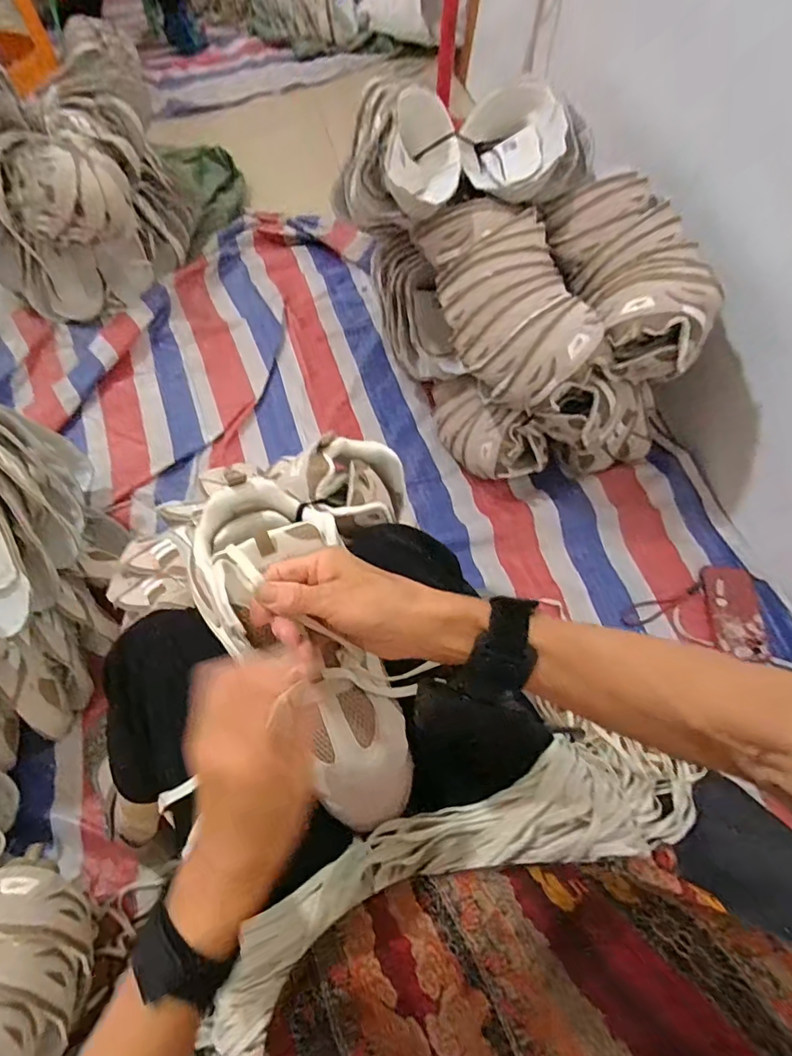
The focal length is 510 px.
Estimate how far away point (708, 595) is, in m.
0.822
